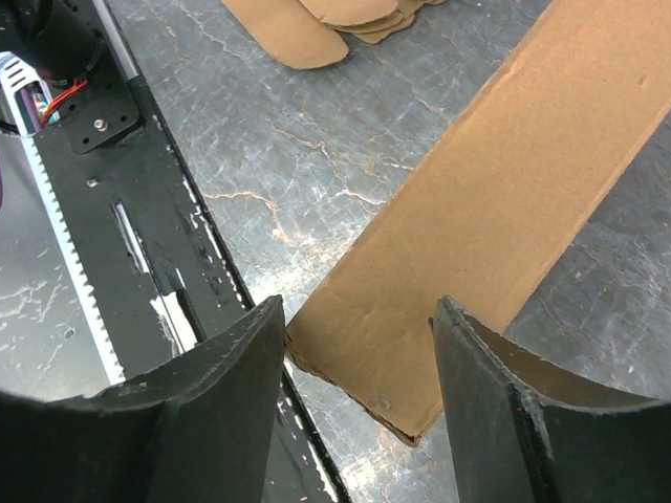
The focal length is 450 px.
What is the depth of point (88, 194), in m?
0.402
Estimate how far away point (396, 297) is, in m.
0.156
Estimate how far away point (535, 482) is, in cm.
6.4
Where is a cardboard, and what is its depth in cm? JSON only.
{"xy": [475, 227], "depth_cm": 15.9}
